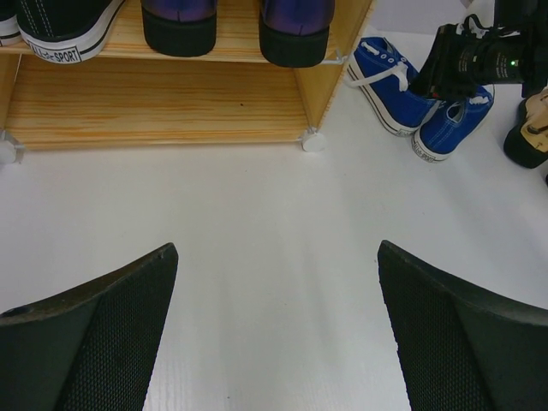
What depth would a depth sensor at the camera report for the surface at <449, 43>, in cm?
Maybe 45.6 cm.

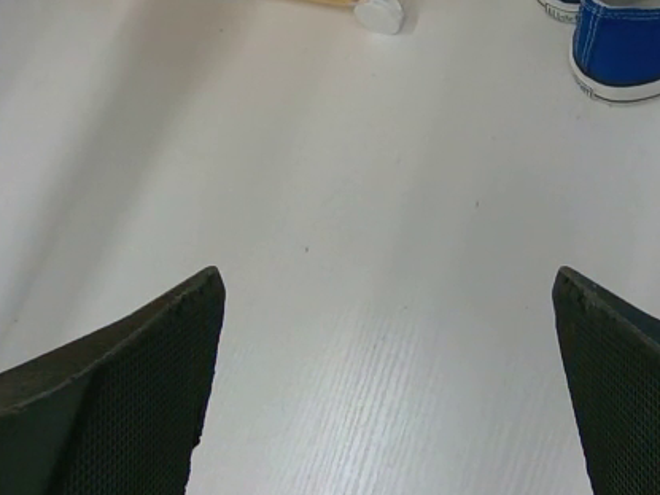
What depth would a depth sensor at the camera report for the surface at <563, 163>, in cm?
Maybe 38.4 cm.

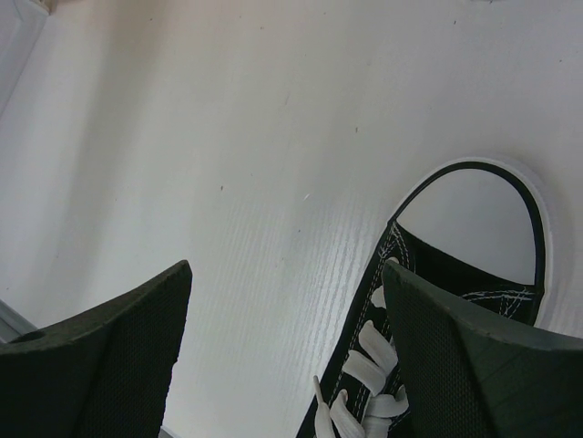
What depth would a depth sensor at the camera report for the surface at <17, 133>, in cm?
Maybe 48.2 cm.

